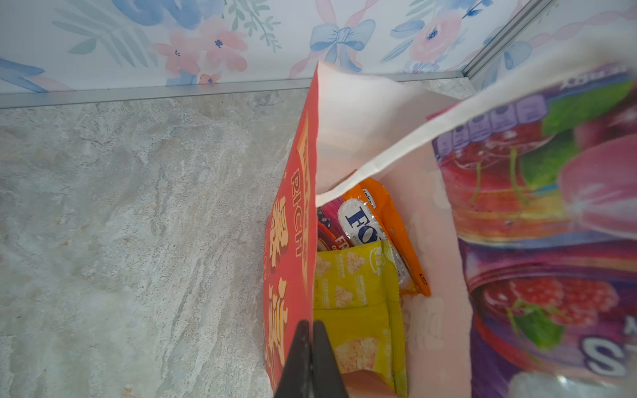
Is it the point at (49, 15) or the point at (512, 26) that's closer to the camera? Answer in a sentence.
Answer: Between the point at (49, 15) and the point at (512, 26), the lens is nearest to the point at (49, 15).
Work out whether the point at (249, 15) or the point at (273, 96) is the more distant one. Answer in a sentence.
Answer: Between the point at (249, 15) and the point at (273, 96), the more distant from the lens is the point at (273, 96).
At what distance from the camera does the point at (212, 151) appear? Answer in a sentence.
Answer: The camera is separated from the point at (212, 151) by 371 mm.
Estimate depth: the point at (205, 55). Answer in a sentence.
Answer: The scene depth at the point at (205, 55) is 382 mm.
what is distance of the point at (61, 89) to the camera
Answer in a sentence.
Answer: Looking through the camera, the point at (61, 89) is about 343 mm away.
